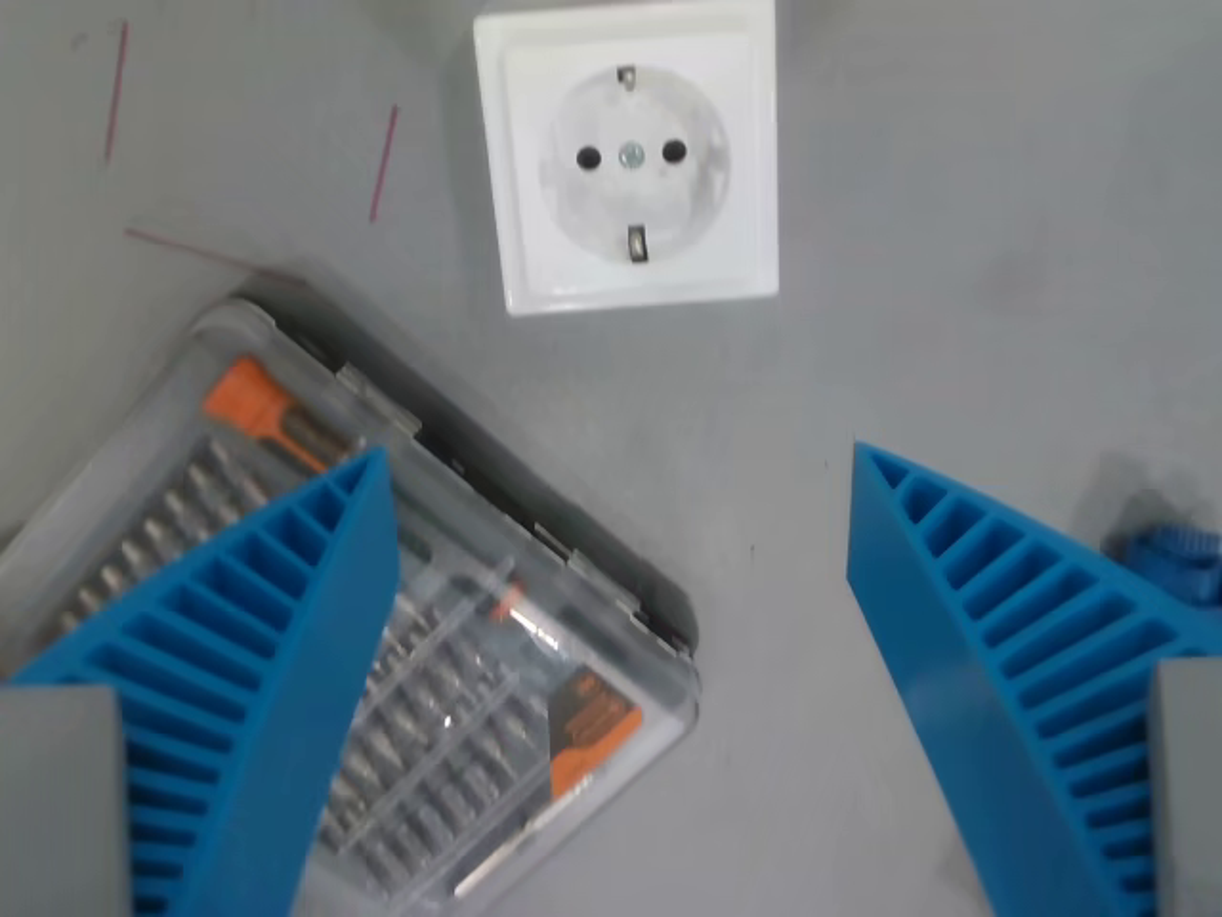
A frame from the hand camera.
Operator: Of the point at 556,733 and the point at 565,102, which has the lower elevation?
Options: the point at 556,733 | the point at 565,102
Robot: the point at 556,733
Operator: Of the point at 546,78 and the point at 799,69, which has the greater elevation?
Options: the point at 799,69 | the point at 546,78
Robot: the point at 546,78
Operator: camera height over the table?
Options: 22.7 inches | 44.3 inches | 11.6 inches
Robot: 11.6 inches
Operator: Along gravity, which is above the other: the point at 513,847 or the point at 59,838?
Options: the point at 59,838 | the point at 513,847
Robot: the point at 59,838
